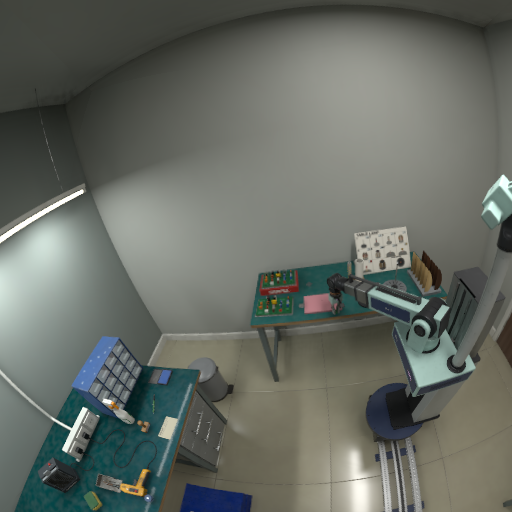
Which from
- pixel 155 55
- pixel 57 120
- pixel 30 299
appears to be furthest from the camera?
pixel 57 120

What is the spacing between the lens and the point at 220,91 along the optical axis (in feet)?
4.309

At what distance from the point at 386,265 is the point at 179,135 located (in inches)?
68.47

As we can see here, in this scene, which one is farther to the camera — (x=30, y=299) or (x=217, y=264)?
(x=217, y=264)

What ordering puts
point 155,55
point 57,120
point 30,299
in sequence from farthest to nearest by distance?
point 57,120 → point 155,55 → point 30,299

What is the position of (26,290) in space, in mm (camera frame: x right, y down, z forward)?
(-1492, 224, 1071)

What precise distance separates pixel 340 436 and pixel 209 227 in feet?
6.099

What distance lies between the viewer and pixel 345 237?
1.750 meters

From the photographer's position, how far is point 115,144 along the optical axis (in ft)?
5.042

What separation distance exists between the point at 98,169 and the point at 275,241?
1598 mm

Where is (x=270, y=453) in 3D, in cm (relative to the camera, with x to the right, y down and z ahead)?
(10.4, 141.7, 134.3)

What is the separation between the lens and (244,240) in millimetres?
1857

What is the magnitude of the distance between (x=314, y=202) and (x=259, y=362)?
1.500m

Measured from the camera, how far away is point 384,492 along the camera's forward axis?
841 millimetres

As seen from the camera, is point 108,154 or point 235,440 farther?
point 108,154

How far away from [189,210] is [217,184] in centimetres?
30.7

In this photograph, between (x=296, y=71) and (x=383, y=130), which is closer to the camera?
(x=296, y=71)

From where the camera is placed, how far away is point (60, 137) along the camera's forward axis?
136.5 centimetres

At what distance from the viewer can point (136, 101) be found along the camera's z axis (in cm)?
136.1

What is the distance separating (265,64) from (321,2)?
601mm

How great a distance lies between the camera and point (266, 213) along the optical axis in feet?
5.664

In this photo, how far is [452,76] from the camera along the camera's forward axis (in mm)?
982

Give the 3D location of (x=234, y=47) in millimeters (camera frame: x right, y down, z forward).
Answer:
(-137, -1326, 1145)
